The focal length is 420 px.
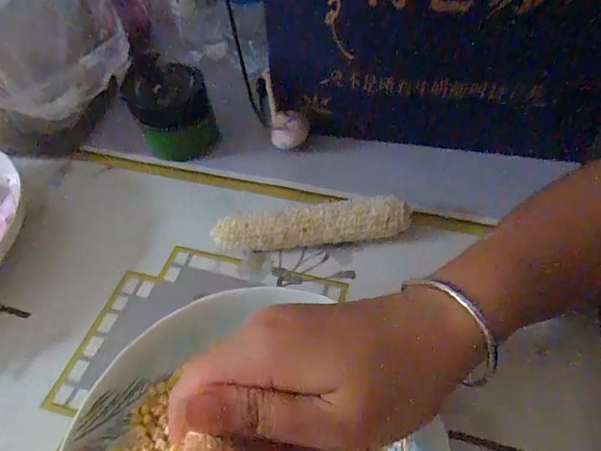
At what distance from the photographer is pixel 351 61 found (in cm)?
34.0

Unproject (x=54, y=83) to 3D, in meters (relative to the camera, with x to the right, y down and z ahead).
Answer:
(-0.204, -0.118, 0.351)

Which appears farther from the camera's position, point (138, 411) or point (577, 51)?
point (577, 51)

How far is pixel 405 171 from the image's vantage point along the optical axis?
434 mm

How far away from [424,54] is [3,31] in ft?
1.064

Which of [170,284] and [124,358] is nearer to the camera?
[124,358]

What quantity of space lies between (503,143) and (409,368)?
11.53 inches

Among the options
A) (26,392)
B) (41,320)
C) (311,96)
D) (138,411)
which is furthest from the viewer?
(311,96)

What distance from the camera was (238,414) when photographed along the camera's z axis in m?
0.161

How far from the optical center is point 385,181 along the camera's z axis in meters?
0.448

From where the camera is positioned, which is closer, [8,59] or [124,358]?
[124,358]

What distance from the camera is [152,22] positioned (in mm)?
517

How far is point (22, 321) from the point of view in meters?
0.315

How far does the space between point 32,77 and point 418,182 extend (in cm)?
36.4

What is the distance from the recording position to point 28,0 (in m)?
0.349

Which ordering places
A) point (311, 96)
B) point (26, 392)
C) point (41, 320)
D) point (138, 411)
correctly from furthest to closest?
point (311, 96) → point (41, 320) → point (26, 392) → point (138, 411)

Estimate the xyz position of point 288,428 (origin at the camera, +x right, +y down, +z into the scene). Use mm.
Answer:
(-5, 78, 160)

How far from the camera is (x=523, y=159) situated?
1.290 feet

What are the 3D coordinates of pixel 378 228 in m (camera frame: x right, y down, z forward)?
(0.062, 0.003, 0.327)

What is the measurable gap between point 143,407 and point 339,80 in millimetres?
290

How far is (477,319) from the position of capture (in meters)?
0.185

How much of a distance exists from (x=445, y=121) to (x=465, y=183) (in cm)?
8.4

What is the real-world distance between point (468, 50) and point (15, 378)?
1.312ft
